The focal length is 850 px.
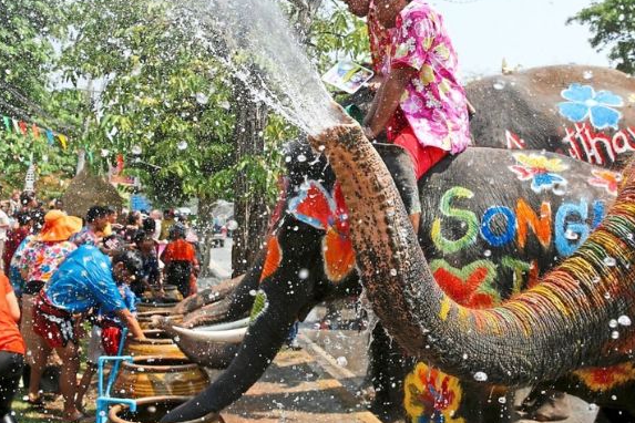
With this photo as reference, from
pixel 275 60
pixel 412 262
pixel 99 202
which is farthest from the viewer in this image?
pixel 99 202

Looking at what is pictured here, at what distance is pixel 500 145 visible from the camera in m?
6.06

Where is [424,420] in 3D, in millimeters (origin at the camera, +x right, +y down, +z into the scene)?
(515, 1001, 4031)

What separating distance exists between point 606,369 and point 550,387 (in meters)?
0.27

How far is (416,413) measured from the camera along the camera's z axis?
13.3 ft

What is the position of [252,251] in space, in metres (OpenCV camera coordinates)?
(-0.70, 0.43, 9.06)

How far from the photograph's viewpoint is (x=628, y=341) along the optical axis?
2233 millimetres

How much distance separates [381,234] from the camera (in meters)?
1.98

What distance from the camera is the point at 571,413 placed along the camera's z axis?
751 centimetres

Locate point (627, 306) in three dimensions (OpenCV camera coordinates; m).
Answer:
(0.81, 0.25, 2.20)

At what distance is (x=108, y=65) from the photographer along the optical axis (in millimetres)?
7765

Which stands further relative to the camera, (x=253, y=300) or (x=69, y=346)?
(x=69, y=346)

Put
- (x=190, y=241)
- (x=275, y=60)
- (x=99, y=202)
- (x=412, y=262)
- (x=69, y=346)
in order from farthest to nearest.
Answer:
(x=99, y=202)
(x=190, y=241)
(x=69, y=346)
(x=275, y=60)
(x=412, y=262)

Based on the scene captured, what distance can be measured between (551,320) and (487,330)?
19 cm

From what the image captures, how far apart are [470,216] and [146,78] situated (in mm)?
4559

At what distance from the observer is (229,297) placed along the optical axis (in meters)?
5.38

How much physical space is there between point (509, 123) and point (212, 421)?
358cm

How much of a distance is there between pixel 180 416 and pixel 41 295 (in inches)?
131

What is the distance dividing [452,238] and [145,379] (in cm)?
169

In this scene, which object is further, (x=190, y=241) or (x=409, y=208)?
(x=190, y=241)

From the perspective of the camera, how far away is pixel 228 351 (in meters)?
4.62

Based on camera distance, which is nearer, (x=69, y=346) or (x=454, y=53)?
(x=454, y=53)

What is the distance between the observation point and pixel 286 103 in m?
4.24
